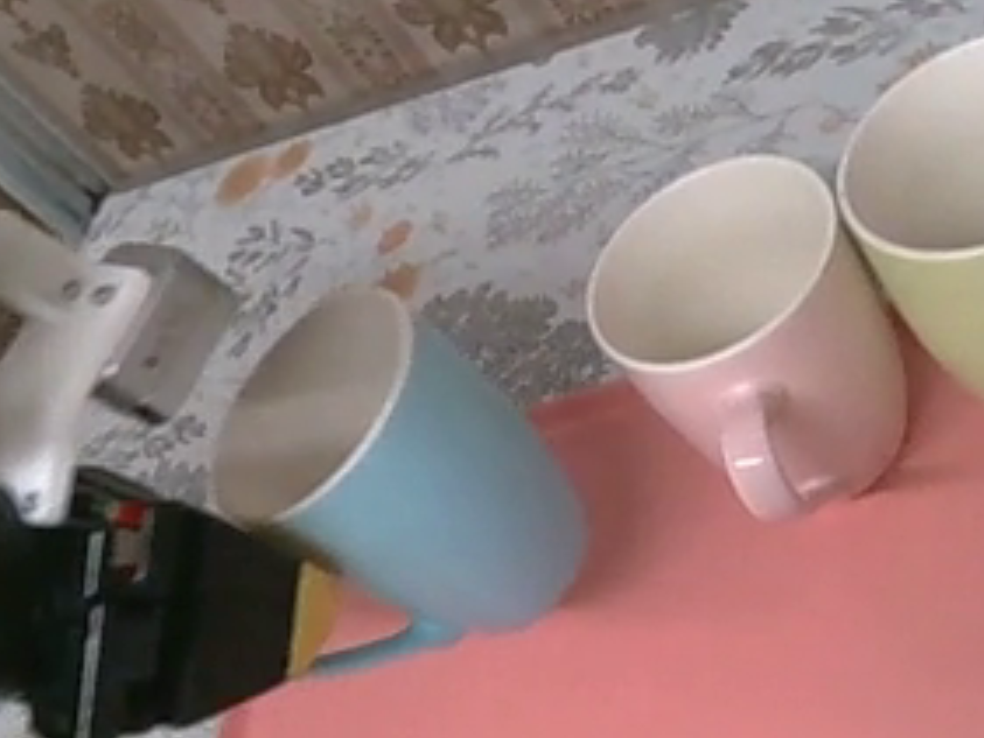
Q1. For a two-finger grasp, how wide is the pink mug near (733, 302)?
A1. Maybe 2.8 inches.

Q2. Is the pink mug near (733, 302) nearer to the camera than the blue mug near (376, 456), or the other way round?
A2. The blue mug, by the look of it.

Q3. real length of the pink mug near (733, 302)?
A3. It comes to about 4.4 inches.

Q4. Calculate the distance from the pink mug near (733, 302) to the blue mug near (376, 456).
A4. Around 5.6 inches.

